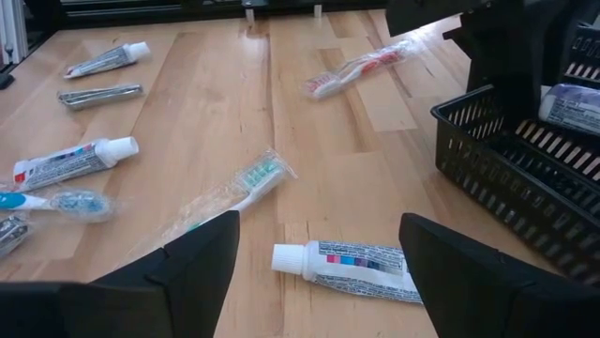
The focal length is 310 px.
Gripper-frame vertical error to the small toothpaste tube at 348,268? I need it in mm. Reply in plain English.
Just 57 millimeters down.
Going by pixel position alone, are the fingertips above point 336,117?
No.
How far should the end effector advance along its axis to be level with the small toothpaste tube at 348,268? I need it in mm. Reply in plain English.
47 millimeters forward.
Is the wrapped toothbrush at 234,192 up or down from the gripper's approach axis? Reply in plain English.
You'd move down.
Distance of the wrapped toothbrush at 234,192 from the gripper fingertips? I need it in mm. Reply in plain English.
I'd put it at 133 millimeters.
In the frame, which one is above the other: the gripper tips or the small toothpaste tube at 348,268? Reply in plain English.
The gripper tips appear above the small toothpaste tube at 348,268 in the frame.
